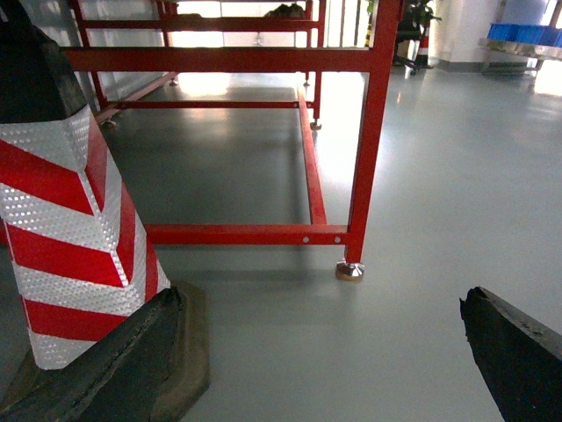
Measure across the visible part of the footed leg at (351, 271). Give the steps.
True size ≈ 7.7 cm
Endpoints: (335, 269), (364, 273)
Size in pixels = √((364 − 335)² + (273 − 269)²) = 29 px
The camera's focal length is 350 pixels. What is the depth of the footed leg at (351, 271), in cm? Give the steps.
Depth = focal length × true size / size in pixels = 350 × 7.7 / 29 = 92.9 cm
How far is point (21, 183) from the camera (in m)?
0.476
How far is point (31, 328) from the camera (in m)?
0.568
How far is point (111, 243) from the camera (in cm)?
54.2
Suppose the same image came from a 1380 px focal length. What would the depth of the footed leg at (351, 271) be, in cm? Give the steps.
Depth = focal length × true size / size in pixels = 1380 × 7.7 / 29 = 366.4 cm
